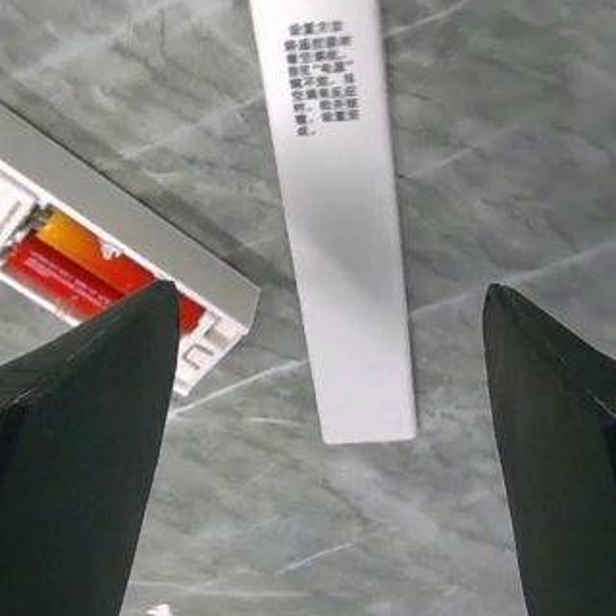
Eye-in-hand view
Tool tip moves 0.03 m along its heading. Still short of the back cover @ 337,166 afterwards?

Yep

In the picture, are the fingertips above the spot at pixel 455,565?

Yep

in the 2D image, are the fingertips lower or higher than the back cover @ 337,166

Lower

